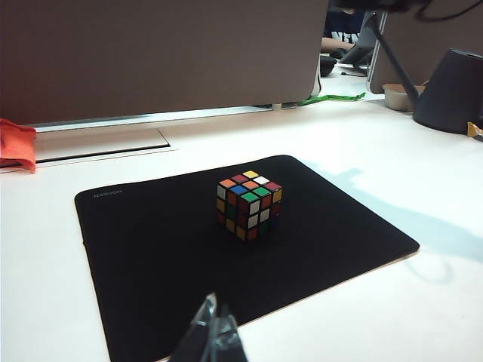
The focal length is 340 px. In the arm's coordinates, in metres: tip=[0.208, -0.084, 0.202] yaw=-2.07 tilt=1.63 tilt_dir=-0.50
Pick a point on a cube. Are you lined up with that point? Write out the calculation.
Cube: pixel (249, 204)
Spot straight below the gripper: below the image
Gap right in the image: about 0.008 m
Gap up in the image: about 0.266 m
Image right, in the arm's axes = (cos(yaw), sin(yaw)) = (cos(-2.07), sin(-2.07)) = (-0.479, -0.878)
Image up, in the arm's axes = (-sin(yaw), cos(yaw)) = (0.878, -0.479)
Move = gap right * image right + gap up * image up = 0.008 * (-0.479, -0.878) + 0.266 * (0.878, -0.479) = (0.230, -0.134) m
Goal = tip + move = (0.208, -0.084) + (0.230, -0.134) = (0.438, -0.218) m
Distance to move = sqrt(0.230^2 + (-0.134)^2) = 0.266 m
Lined up (within 0.02 m)? 0.266 >= 0.02, so no
